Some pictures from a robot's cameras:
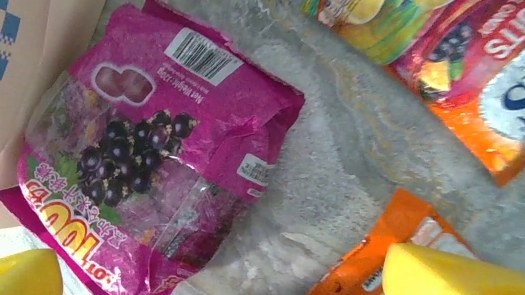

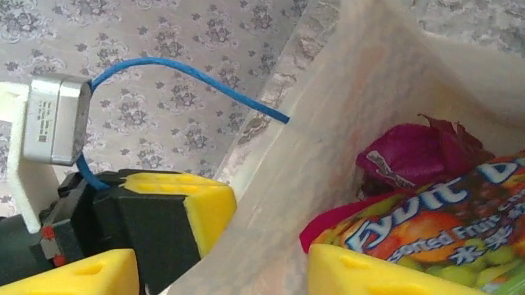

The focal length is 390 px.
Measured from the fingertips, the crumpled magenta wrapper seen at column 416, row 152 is 0.257 m away.
